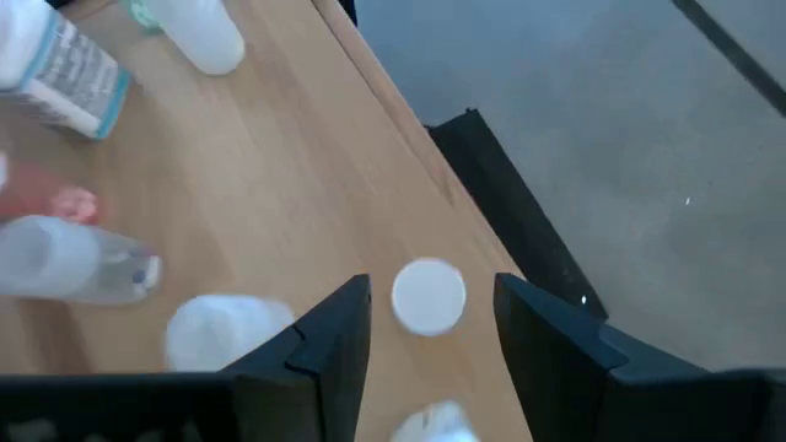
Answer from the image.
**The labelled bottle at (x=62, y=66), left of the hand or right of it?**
left

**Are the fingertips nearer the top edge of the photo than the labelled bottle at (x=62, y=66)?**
no

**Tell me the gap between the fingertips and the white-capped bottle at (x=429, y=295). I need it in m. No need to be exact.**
0.09 meters

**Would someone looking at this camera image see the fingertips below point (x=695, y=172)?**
yes

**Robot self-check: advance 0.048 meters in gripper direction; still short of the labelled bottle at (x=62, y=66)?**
yes

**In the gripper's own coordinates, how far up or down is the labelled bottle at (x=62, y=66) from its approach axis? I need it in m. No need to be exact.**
up: 0.06 meters

